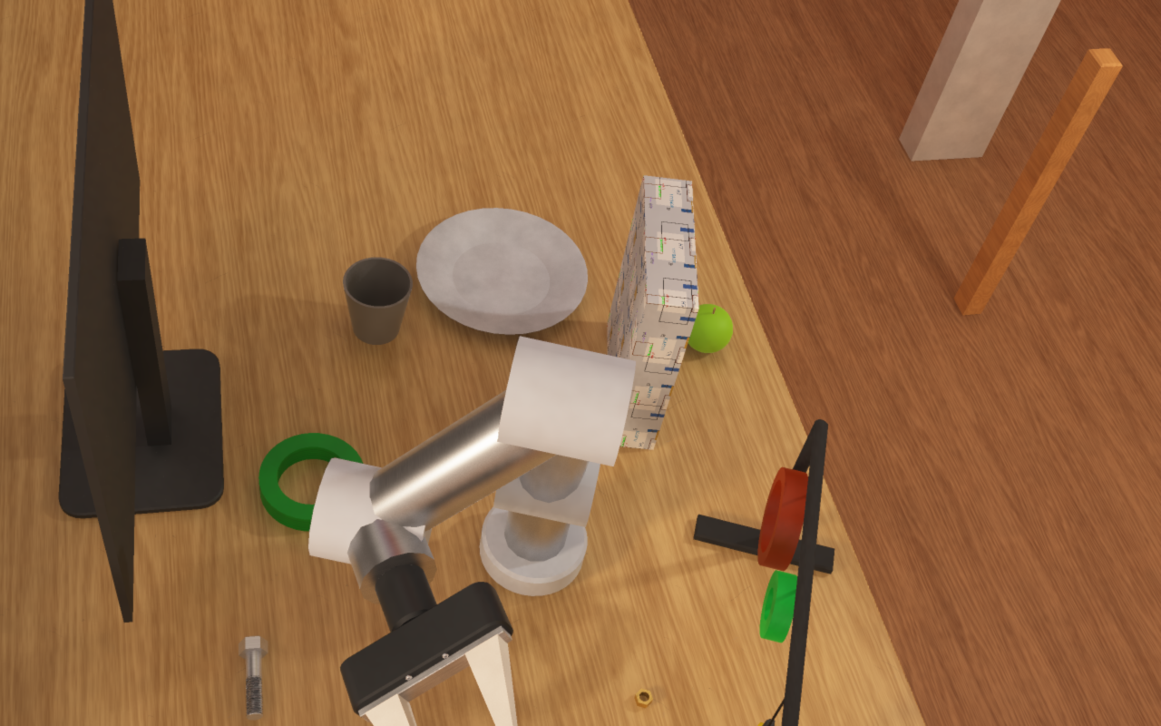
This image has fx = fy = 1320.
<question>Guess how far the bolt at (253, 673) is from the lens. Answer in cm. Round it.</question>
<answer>Maybe 130 cm.</answer>
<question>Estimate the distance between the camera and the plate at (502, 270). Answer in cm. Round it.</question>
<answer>I'd estimate 171 cm.</answer>
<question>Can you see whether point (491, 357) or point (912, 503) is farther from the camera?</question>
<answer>Point (912, 503), I'd say.</answer>
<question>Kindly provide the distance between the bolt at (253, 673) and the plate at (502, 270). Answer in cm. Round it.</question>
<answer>Just about 63 cm.</answer>
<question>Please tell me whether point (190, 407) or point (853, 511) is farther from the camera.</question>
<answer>It's point (853, 511).</answer>
